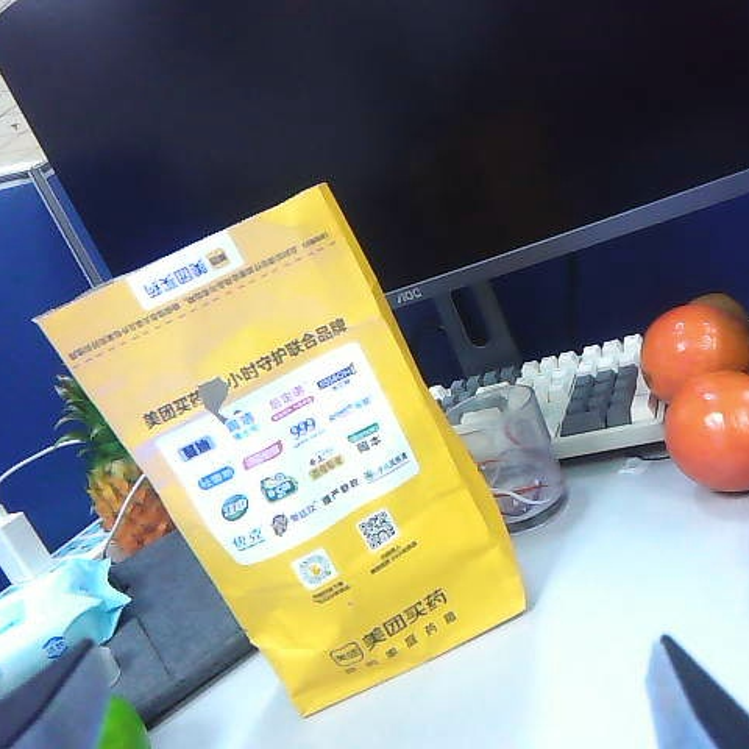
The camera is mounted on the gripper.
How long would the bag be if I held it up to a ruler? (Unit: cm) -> Around 27 cm long.
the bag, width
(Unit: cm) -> I'd say 15 cm.
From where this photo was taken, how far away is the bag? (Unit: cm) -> About 38 cm from the camera.
